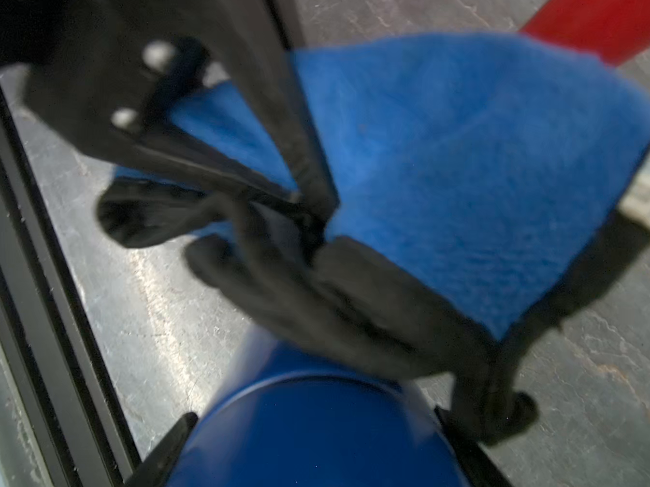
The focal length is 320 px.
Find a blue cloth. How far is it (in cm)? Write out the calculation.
Position in the image: (487, 138)
Edges: (296, 52), (598, 228)
Size in pixels = sqrt((598 - 296)^2 + (228 - 52)^2) = 350 px
Actual size: about 8.1 cm
Depth = focal length * actual size / size in pixels = 320 * 8.1 / 350 = 7.4 cm
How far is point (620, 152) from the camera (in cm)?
6.3
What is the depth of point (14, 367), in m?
0.265
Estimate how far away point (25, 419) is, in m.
0.262
